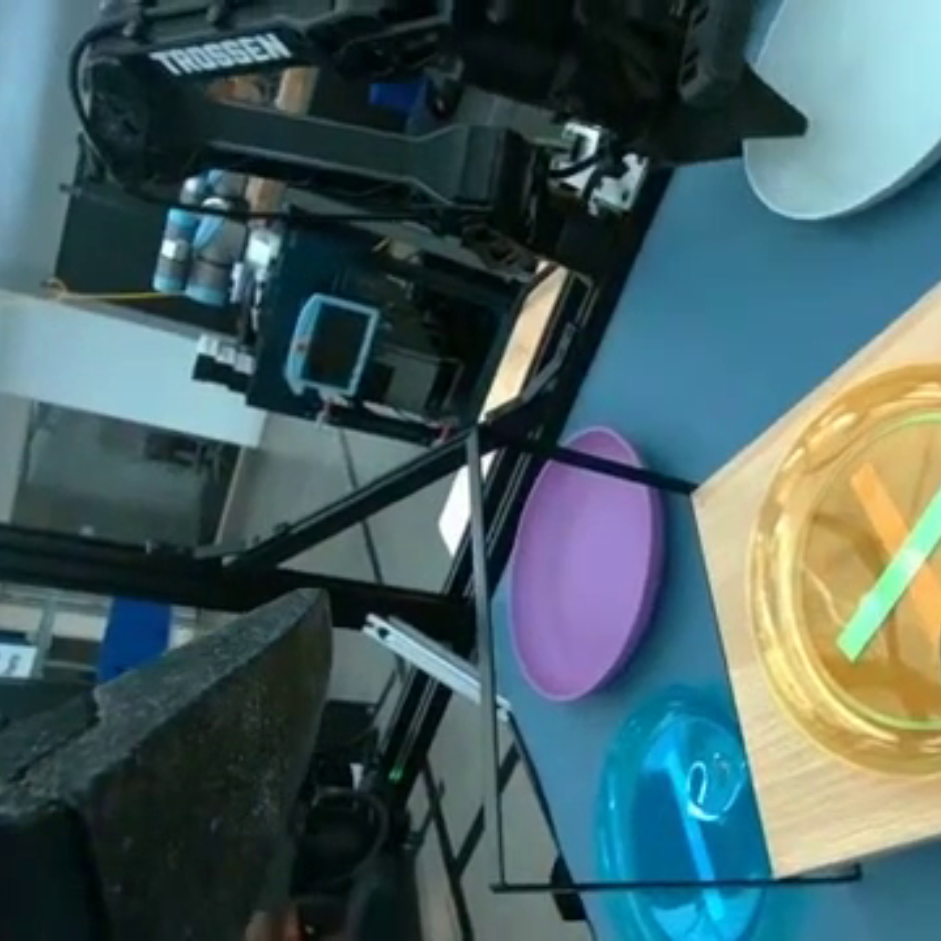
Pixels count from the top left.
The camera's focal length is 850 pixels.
What lateral direction should the gripper take to retreat from the blue plate located at 680,835?

left

For the gripper to avoid the blue plate located at 680,835, is the correct image-space direction down or up?

up

